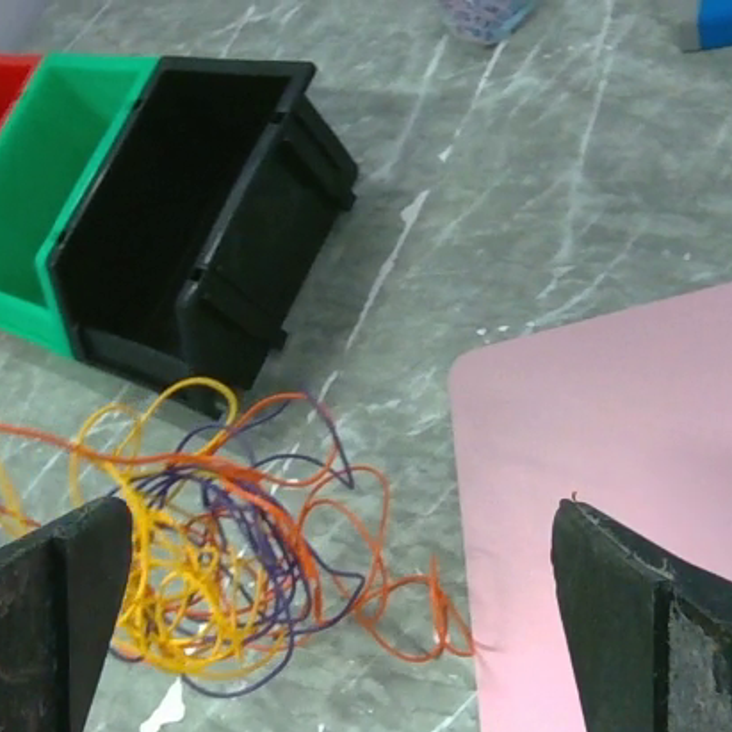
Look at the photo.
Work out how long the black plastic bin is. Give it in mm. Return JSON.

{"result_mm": 185}

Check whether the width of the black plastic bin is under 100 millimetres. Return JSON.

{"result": false}

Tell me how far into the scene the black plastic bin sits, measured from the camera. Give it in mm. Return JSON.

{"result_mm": 470}

